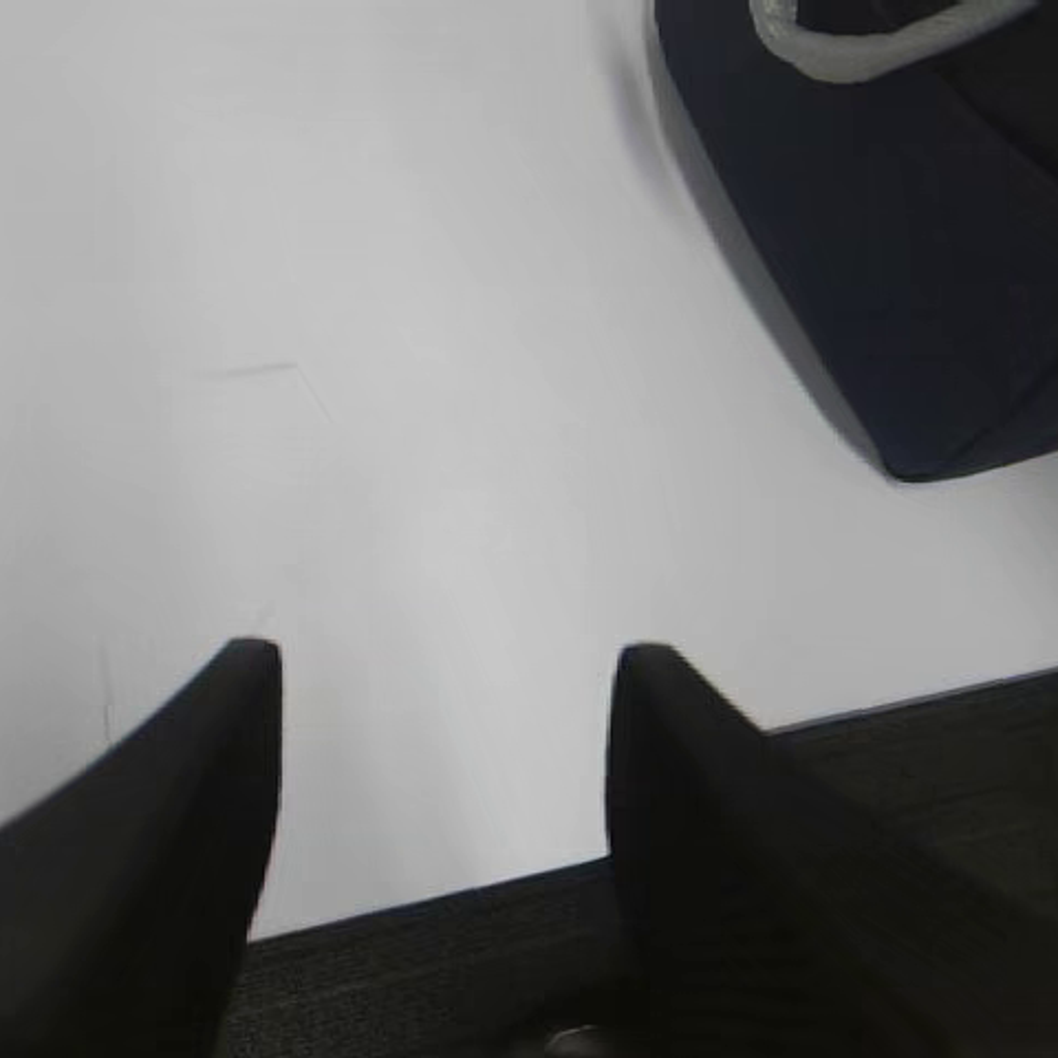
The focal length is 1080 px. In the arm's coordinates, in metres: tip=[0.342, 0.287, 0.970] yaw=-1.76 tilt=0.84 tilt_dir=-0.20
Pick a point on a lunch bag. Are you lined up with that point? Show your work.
Lunch bag: pixel (935, 245)
Where the gripper would land if it went straight down: (431, 1019)
Gap right in the image: about 0.148 m
Gap up in the image: about 0.196 m
Image right, in the arm's axes = (cos(yaw), sin(yaw)) = (cos(-1.76), sin(-1.76)) = (-0.188, -0.982)
Image up, in the arm's axes = (-sin(yaw), cos(yaw)) = (0.982, -0.188)
Move = gap right * image right + gap up * image up = 0.148 * (-0.188, -0.982) + 0.196 * (0.982, -0.188) = (0.165, -0.182) m
Target = tip + move = (0.342, 0.287) + (0.165, -0.182) = (0.507, 0.105) m
Length of the move = sqrt(0.165^2 + (-0.182)^2) = 0.246 m
Lined up (within 0.02 m)? 0.246 >= 0.02, so no
